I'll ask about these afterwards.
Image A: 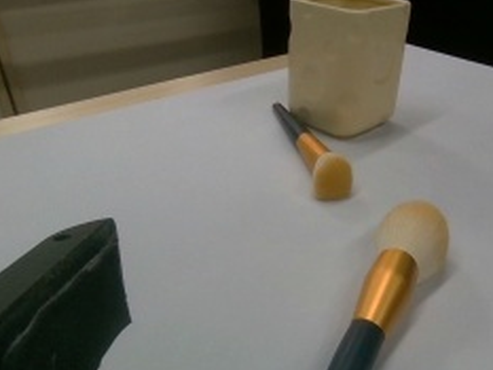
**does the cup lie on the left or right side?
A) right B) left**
A

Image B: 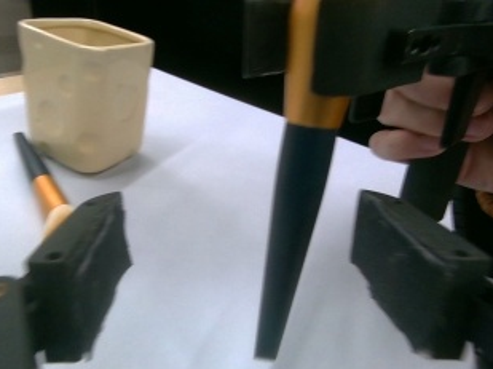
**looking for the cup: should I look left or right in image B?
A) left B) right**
A

